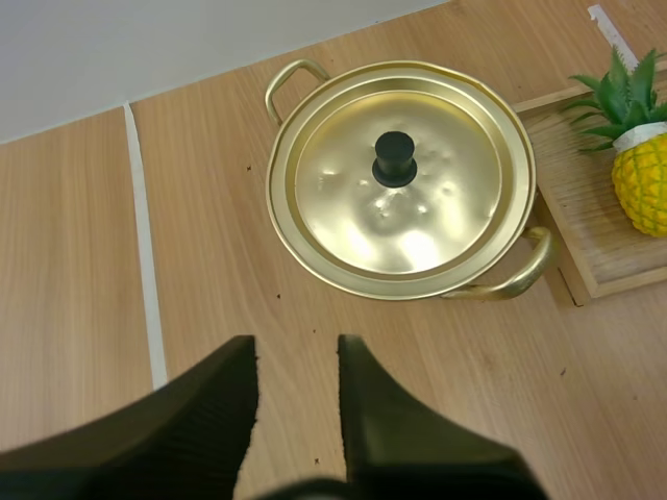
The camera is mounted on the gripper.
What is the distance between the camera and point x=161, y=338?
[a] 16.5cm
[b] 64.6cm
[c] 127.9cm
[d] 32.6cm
d
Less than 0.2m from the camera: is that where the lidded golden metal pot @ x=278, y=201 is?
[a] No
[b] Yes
a
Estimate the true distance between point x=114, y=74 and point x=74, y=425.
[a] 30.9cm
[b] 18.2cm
a
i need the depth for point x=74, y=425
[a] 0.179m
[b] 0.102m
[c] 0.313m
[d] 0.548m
c
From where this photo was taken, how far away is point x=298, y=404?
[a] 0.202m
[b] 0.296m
b
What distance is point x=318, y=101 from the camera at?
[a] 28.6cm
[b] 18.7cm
a
